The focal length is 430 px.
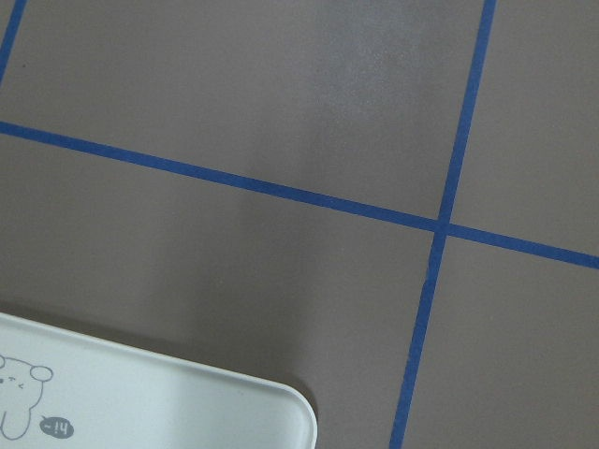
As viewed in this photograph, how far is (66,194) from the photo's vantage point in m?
0.363

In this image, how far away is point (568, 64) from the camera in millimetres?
355

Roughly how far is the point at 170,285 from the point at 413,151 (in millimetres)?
228

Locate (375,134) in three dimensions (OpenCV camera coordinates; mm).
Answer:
(63, -73, 357)

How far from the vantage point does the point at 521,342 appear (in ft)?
1.117

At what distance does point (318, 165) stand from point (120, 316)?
20.5 centimetres

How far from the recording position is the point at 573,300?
1.120ft

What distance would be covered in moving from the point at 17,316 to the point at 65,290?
0.046 meters

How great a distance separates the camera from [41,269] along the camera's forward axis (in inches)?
14.15

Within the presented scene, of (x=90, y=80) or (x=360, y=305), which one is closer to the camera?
(x=360, y=305)

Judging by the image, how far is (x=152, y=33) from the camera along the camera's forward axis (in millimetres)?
372

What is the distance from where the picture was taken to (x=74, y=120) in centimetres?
36.8

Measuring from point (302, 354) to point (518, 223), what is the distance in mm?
203

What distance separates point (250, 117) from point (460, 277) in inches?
8.53

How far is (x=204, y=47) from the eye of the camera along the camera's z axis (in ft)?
1.210

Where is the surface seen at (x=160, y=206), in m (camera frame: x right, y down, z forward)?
(-0.116, -0.014, 0.360)

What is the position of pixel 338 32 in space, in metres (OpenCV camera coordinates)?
(0.033, -0.162, 0.365)

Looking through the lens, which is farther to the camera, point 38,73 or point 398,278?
point 38,73

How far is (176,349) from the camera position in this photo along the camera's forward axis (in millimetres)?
351

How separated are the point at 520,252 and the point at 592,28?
19.8cm

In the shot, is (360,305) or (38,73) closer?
(360,305)
